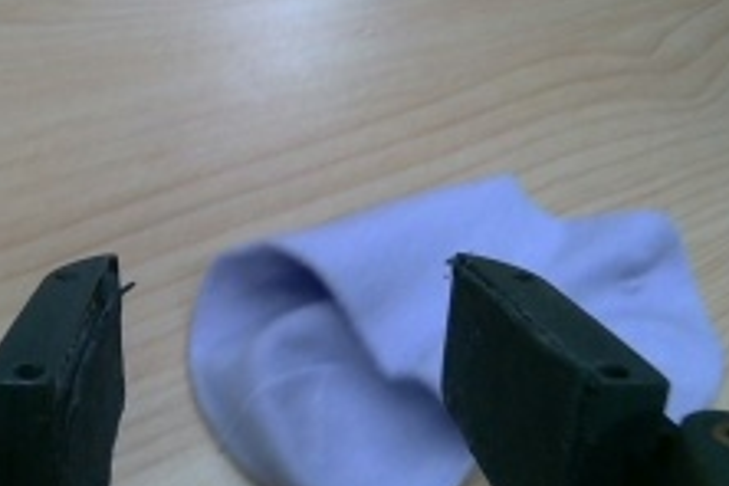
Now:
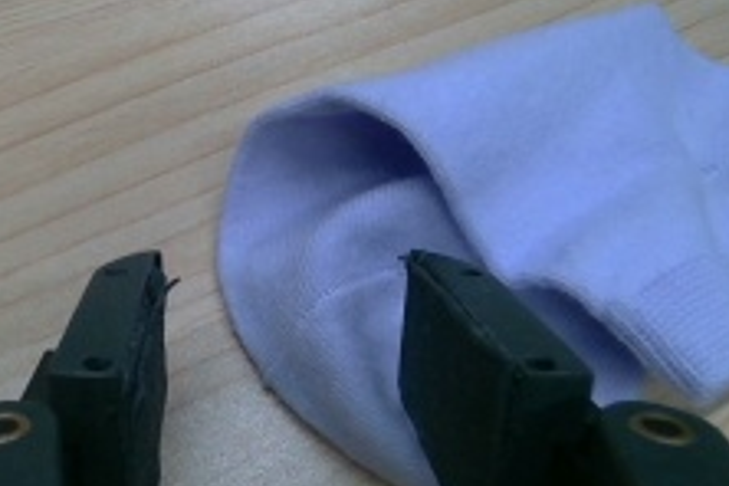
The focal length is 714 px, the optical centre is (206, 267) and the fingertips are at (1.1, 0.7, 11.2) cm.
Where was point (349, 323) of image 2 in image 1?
[279, 402]
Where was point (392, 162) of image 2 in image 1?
[309, 291]
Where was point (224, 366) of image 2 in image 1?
[187, 433]
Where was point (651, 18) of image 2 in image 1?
[504, 185]
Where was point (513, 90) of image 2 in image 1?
[398, 239]
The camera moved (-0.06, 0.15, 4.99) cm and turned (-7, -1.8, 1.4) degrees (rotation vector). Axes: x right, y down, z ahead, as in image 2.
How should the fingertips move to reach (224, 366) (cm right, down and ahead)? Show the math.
Match in image 1: (187, 433)
Lens distortion: small
With the camera's turn undone = (187, 433) rotated by (7, 1.8, -1.4) degrees = (213, 343)
Disparity in y = 343 - 366 = -23 px
Pixels from centre = 343 - 267 = 76 px
Depth = (focal length * move down - pixels from centre * move ahead) / disparity = (714 * 0.15 - 76 * 4.99) / (-23) = (107.1 - 379.24) / (-23) = -272.14 / (-23) = 11.8 cm
Right of the camera = (x - centre x) * depth / focal length = (224 - 206) * 11.8 / 714 = 0.3 cm
Down from the camera = (y - centre y) * depth / focal length = (366 - 267) * 11.8 / 714 = 1.6 cm
From the fingertips = (right, down, depth) - fingertips = (0.3, 1.6, 11.8) - (1.1, 0.7, 11.2) = (-0.8, 0.9, 0.6) cm
Between the fingers? maybe
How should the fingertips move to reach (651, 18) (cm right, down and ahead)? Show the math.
Match in image 1: (504, 185)
Lens distortion: small
With the camera's turn undone = (504, 185) rotated by (7, 1.8, -1.4) degrees = (535, 85)
Disparity in x = 535 - 651 = -116 px
Pixels from centre = 535 - 206 = 329 px
Depth = (focal length * move right - pixels from centre * move ahead) / disparity = (714 * (-0.06) - 329 * 4.99) / (-116) = (-42.84 - 1641.71) / (-116) = -1684.55 / (-116) = 14.5 cm
Right of the camera = (x - centre x) * depth / focal length = (651 - 206) * 14.5 / 714 = 9.0 cm
Down from the camera = (y - centre y) * depth / focal length = (18 - 267) * 14.5 / 714 = -5.1 cm
From the fingertips = (right, down, depth) - fingertips = (9.0, -5.1, 14.5) - (1.1, 0.7, 11.2) = (7.9, -5.8, 3.3) cm
Between the fingers? no
